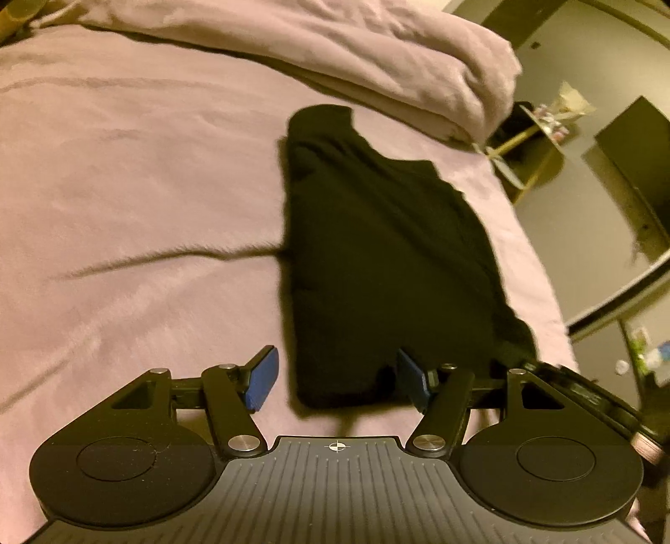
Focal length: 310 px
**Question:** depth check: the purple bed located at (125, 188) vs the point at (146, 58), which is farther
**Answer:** The point at (146, 58), I'd say.

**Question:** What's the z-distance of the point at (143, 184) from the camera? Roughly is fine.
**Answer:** It's about 189 mm away.

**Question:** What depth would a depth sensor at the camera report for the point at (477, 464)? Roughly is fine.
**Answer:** 51 mm or so.

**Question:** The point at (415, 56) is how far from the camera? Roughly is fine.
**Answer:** Close to 432 mm.

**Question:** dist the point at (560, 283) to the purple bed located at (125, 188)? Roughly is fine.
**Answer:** Best guess: 2009 mm.

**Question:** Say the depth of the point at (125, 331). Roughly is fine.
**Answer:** Roughly 138 mm from the viewpoint.

